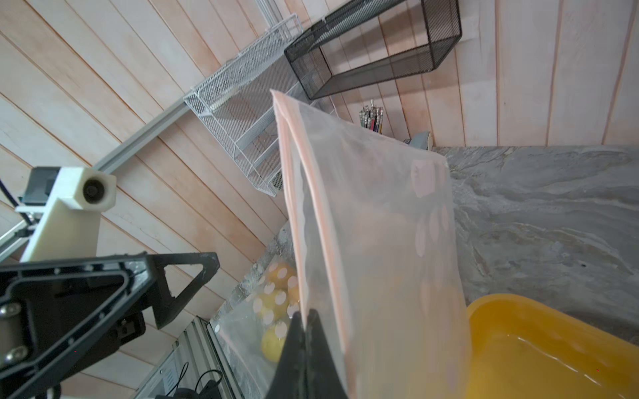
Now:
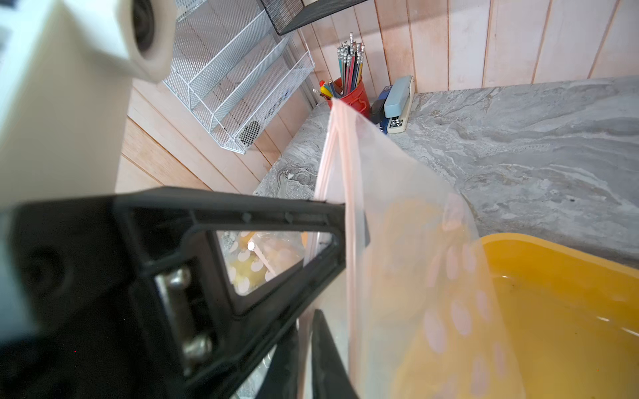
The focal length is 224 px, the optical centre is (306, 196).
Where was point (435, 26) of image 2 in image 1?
[448, 93]
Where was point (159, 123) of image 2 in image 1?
[208, 169]
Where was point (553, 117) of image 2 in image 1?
[566, 180]
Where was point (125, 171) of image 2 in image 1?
[178, 208]
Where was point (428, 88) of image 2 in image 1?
[446, 143]
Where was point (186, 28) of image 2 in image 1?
[237, 96]
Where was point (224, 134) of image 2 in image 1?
[259, 178]
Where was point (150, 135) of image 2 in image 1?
[201, 178]
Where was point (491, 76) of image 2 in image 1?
[505, 136]
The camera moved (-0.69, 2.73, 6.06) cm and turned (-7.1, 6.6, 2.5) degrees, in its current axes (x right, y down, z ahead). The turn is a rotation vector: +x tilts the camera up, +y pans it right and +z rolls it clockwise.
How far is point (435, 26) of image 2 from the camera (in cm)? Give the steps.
Match in image 1: (448, 93)
Lens distortion: small, but non-square pixels can throw off triangulation
Depth by eye ≈ 46.3 cm
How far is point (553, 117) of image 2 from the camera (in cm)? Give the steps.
Match in image 1: (566, 180)
Lens distortion: small
Corrected for the turn = (566, 180) rotated by (7.1, -6.6, -2.5) degrees = (515, 145)
Parallax in x = 515 - 553 = -38 px
Pixels from centre = 515 - 306 = 209 px
Depth = (focal length * move right - pixels from centre * move ahead) / parallax = (224 * (-0.69) - 209 * 6.06) / (-38) = (-154.56 - 1266.54) / (-38) = -1421.1 / (-38) = 37.4 cm
